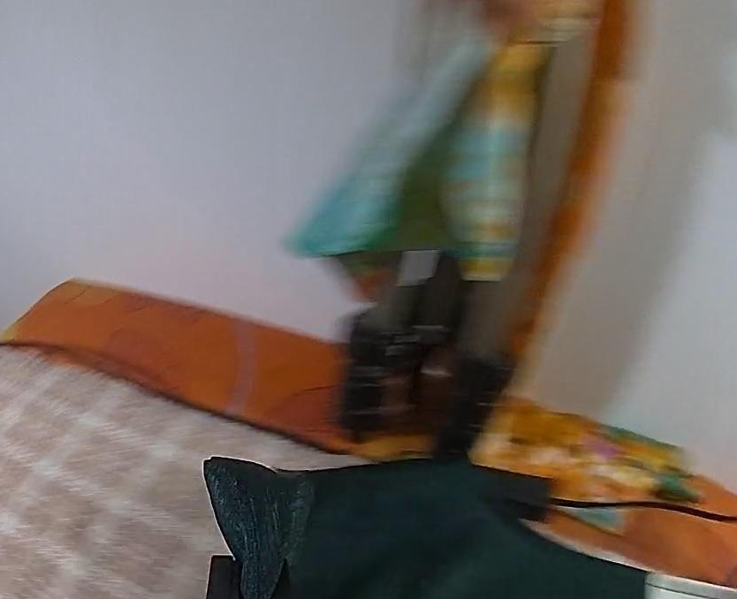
> Which has the larger depth value, the point at x=61, y=216 or the point at x=332, y=452?
point at x=61, y=216
> Which has the larger depth value, the point at x=315, y=481 or the point at x=503, y=265?
point at x=315, y=481
> Which has the larger depth value, the point at x=540, y=170 or the point at x=330, y=418?
point at x=330, y=418
> Say how far the point at x=330, y=418 is from the point at x=315, y=481. Answer in cm.
4.5
> Checking: how far is the point at x=14, y=7 from my camera right now? Answer in cm.
24.9
> What distance is there between the point at x=332, y=452 and the point at x=540, y=170? Answer in cm.
17.2
